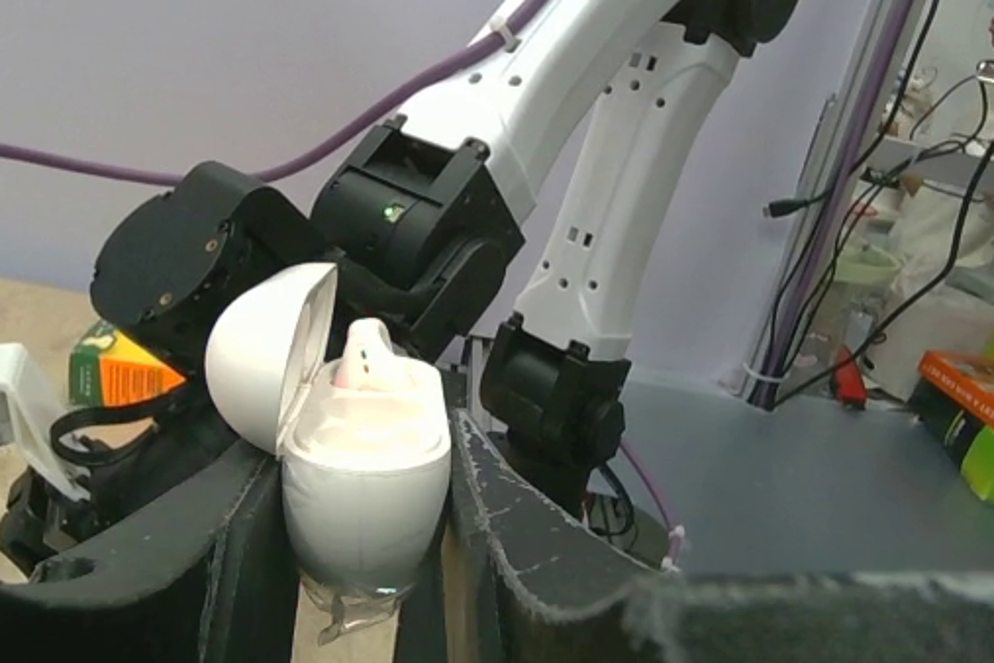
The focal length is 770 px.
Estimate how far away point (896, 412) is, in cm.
80.8
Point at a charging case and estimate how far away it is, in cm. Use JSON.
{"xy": [367, 454], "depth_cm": 10.4}
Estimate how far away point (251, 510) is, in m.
0.096
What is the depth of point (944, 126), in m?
0.700
